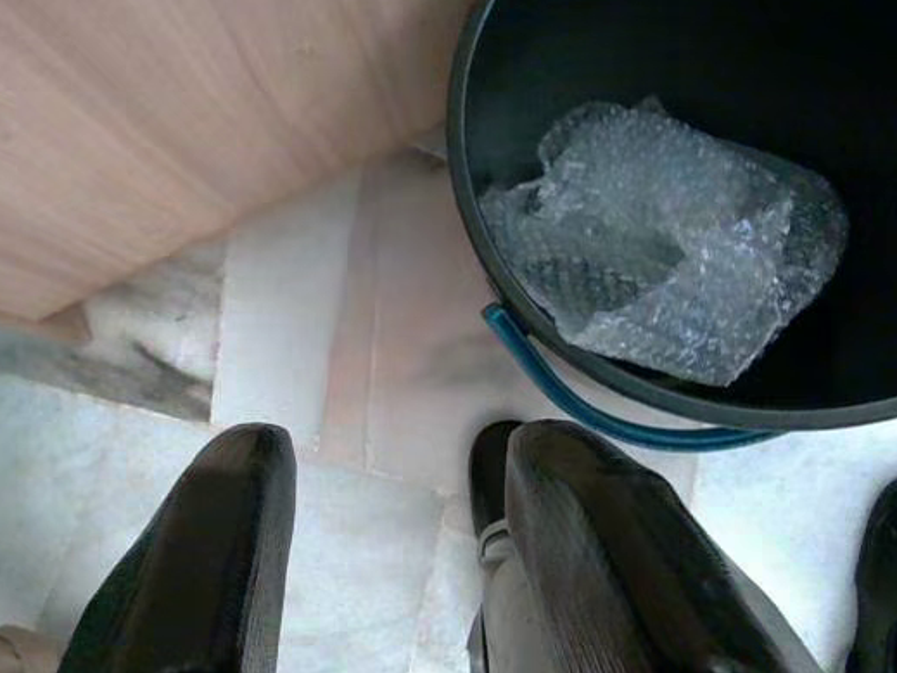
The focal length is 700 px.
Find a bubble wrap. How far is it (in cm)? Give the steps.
Position in the image: (667, 241)
Edge pixels: (526, 182), (802, 309)
Span in the image = √((802 − 526)² + (309 − 182)²) = 304 px
Physical span ≈ 19.1 cm
Distance = focal length × physical span / span in the image = 700 × 19.1 / 304 = 44.0 cm
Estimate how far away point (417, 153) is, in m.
0.63
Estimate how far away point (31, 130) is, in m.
0.36
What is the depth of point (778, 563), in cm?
53.8
